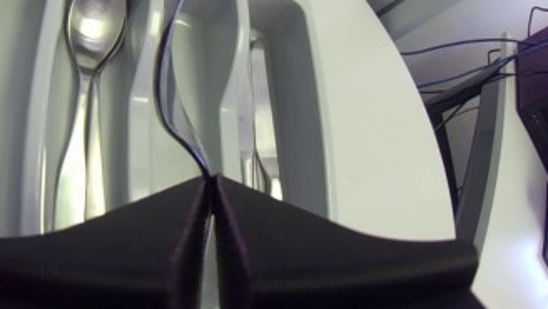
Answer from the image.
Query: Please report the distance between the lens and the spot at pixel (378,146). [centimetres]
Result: ~39.5 cm
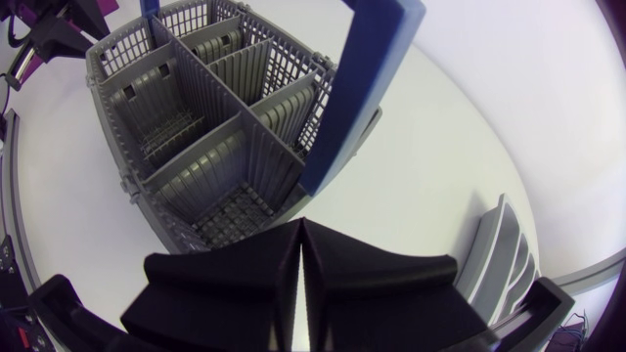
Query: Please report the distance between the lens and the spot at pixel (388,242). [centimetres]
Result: ~23.4 cm
